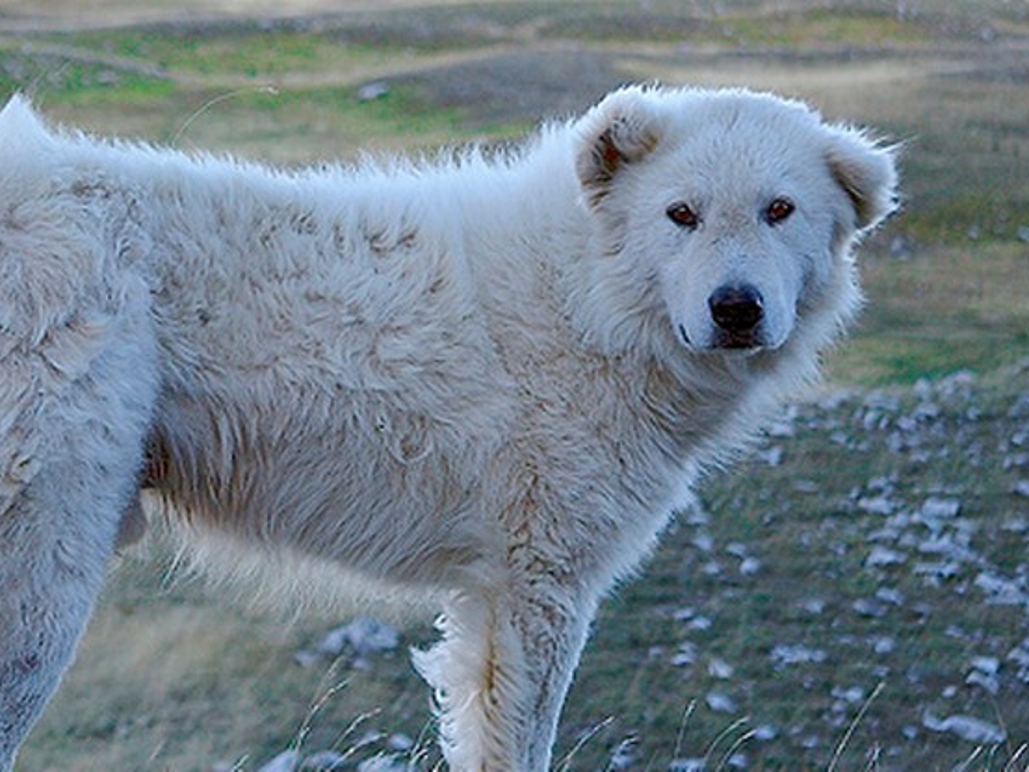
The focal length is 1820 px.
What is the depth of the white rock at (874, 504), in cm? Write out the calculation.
Edges: (857, 505), (896, 505)
Physical span ≈ 21.5 cm
Span in the image = 896 - 857 = 39 px
Depth = focal length * physical span / span in the image = 1820 * 21.5 / 39 = 1003.3 cm
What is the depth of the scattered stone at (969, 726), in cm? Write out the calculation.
Edges: (922, 717), (1005, 738)
Physical span ≈ 35.1 cm
Span in the image = sqrt((1005 - 922)^2 + (738 - 717)^2) = 86 px
Depth = focal length * physical span / span in the image = 1820 * 35.1 / 86 = 742.8 cm
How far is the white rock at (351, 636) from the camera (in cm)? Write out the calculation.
Edges: (318, 641), (399, 640)
Physical span ≈ 36.4 cm
Span in the image = sqrt((399 - 318)^2 + (641 - 640)^2) = 81 px
Depth = focal length * physical span / span in the image = 1820 * 36.4 / 81 = 817.9 cm
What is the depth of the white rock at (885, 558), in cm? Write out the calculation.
Edges: (866, 557), (905, 559)
Physical span ≈ 19.7 cm
Span in the image = sqrt((905 - 866)^2 + (559 - 557)^2) = 39 px
Depth = focal length * physical span / span in the image = 1820 * 19.7 / 39 = 919.3 cm
